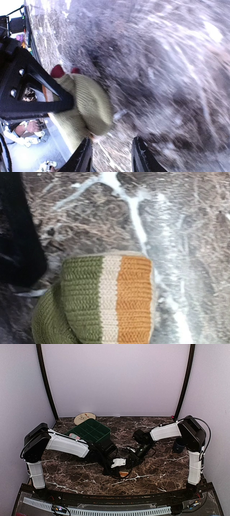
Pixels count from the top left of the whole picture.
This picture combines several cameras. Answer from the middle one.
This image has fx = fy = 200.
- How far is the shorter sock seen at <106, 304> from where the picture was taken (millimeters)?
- 74 mm
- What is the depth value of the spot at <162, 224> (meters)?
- 0.123 m
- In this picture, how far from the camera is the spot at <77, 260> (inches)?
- 3.1 in
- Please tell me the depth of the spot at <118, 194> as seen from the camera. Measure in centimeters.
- 12.5 cm
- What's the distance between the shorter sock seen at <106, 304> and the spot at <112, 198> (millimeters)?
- 76 mm
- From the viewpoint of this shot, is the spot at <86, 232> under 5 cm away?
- No
